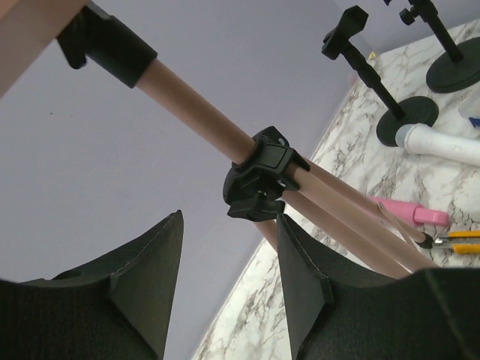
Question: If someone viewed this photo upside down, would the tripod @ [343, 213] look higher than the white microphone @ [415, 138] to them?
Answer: yes

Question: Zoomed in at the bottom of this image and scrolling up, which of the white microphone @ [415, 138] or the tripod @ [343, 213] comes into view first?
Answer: the tripod

